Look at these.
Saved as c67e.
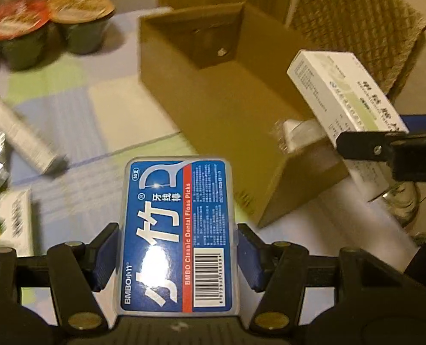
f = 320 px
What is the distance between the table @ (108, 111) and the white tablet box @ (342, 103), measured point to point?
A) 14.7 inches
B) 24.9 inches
A
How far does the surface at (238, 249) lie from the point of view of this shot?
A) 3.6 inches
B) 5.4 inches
B
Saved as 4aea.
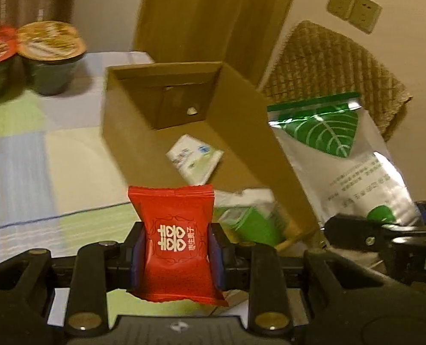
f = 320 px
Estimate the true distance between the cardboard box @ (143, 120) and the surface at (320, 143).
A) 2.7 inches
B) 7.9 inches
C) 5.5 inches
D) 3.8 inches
B
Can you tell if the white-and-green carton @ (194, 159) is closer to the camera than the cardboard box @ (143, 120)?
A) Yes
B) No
B
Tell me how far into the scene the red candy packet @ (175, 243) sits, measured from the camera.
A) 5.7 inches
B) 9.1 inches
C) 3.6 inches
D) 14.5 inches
A
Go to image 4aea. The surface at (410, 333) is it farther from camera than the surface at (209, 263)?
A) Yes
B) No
B
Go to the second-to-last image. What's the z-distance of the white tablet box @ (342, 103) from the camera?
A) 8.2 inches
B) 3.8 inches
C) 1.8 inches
A
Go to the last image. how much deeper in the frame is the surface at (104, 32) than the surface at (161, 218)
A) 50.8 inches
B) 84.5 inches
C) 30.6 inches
C
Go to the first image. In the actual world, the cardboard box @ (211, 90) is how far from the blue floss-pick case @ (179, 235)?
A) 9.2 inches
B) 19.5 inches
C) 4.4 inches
A
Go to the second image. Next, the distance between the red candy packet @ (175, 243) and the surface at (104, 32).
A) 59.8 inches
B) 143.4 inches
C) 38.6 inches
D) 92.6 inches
C
